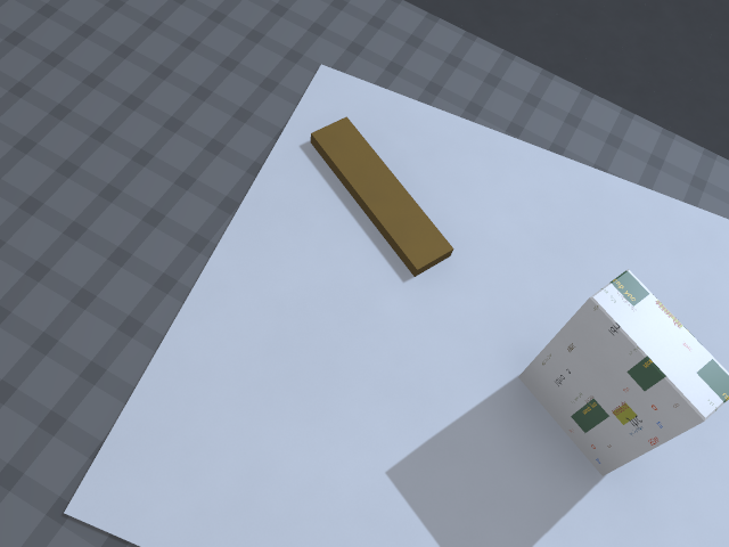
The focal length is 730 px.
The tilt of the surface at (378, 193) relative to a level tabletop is 0 degrees.
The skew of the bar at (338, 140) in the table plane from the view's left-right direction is 55 degrees.
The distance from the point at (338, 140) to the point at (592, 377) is 0.204 m.
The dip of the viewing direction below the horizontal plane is 61 degrees.
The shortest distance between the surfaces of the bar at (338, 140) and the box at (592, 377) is 0.077 m.
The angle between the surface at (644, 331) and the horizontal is 0 degrees.
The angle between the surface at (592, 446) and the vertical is 0 degrees.
